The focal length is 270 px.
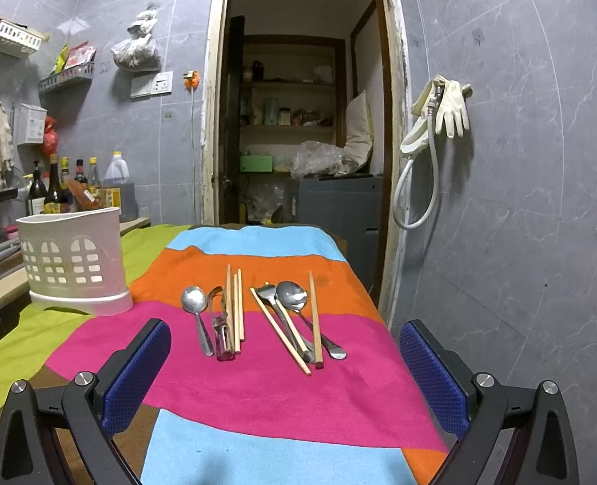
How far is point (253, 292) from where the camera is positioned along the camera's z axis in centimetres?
36.3

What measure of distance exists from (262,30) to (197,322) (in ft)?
7.76

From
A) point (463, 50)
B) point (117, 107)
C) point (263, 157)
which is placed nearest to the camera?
point (463, 50)

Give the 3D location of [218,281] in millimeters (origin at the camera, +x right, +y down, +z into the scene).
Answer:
(-120, 60, 399)

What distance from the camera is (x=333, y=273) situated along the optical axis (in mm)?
435

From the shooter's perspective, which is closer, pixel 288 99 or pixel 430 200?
pixel 430 200

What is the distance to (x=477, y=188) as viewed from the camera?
68.3 cm

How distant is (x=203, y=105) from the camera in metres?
0.83

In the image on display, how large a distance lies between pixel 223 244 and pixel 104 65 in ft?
3.17

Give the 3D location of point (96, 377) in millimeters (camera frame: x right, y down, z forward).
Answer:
(-60, 41, 58)

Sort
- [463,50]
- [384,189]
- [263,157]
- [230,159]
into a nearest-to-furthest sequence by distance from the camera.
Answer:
[463,50] < [384,189] < [230,159] < [263,157]

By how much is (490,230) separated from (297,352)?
2.258ft

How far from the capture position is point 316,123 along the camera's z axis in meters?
2.08

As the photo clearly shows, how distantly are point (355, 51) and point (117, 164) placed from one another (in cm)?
190.1

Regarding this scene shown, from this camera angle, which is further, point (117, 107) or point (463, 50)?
point (117, 107)

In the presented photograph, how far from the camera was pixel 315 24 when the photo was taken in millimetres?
1756

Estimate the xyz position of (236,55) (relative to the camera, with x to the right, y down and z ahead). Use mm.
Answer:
(-389, -1242, 1468)

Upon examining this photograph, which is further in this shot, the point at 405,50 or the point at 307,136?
the point at 307,136

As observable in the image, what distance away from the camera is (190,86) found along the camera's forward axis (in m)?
0.79

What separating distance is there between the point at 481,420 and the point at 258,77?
7.739ft

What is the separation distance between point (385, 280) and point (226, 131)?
126.7 cm

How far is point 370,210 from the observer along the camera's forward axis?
138.6 centimetres

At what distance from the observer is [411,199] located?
0.97 metres
